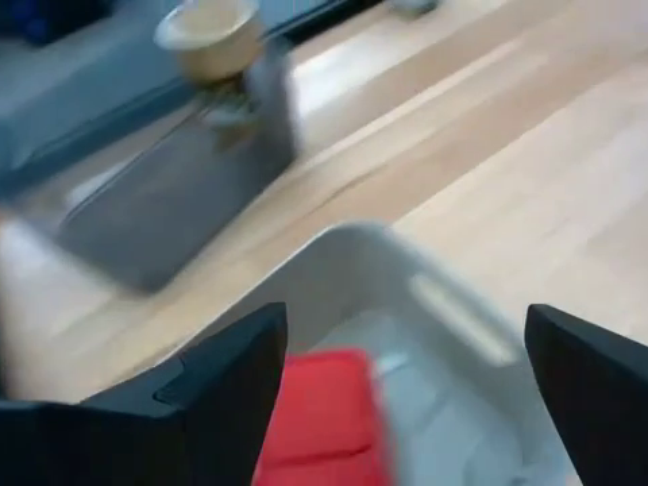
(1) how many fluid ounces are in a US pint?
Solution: A US pint is 16 US fluid ounces.
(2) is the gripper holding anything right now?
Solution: No, the jaws are open and nothing appears to be held between them.
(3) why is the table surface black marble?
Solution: It isn't, it looks like light wood.
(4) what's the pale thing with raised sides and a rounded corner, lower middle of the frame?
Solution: It looks like a light grey plastic bin or tray.
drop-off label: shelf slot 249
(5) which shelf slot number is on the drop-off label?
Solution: Slot 249
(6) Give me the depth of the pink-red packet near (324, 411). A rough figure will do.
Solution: 8 inches.
